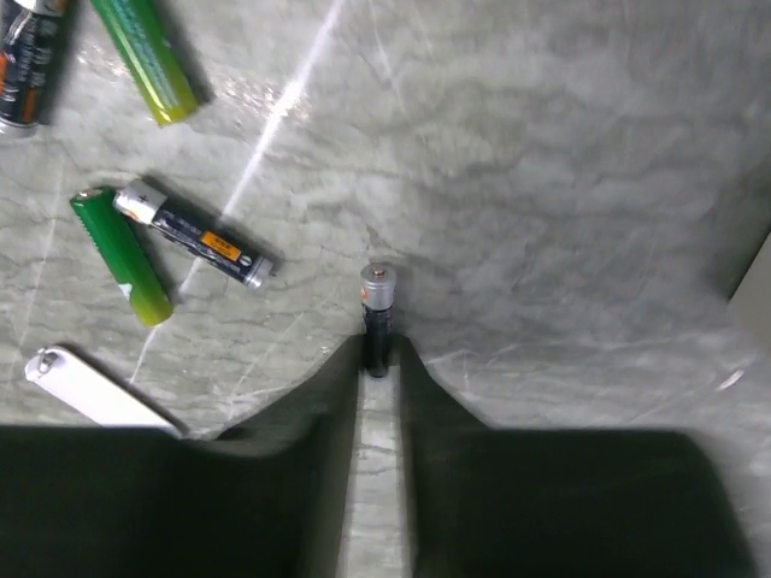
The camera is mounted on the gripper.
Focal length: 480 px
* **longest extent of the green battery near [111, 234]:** 4.3 centimetres
